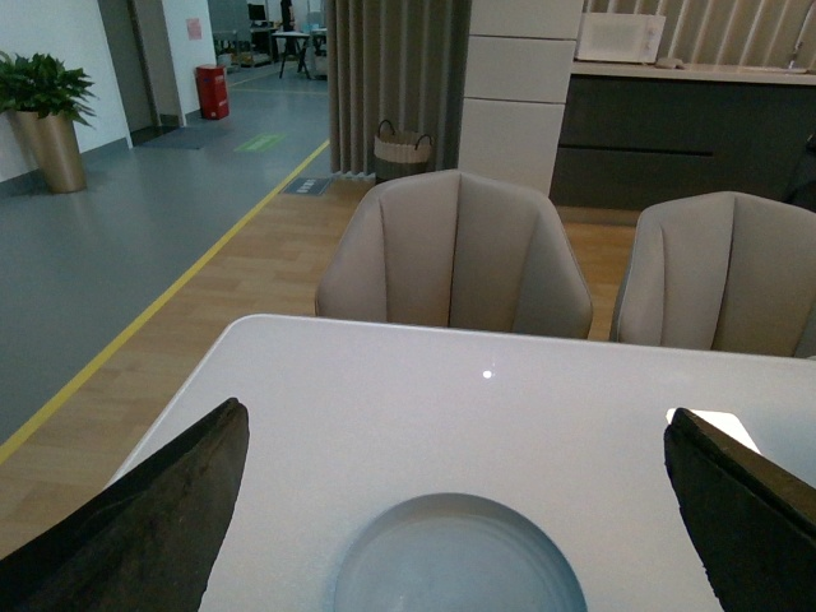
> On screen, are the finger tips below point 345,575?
No.
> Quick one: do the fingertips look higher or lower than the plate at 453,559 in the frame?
Higher.
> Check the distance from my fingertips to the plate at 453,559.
40.0cm.
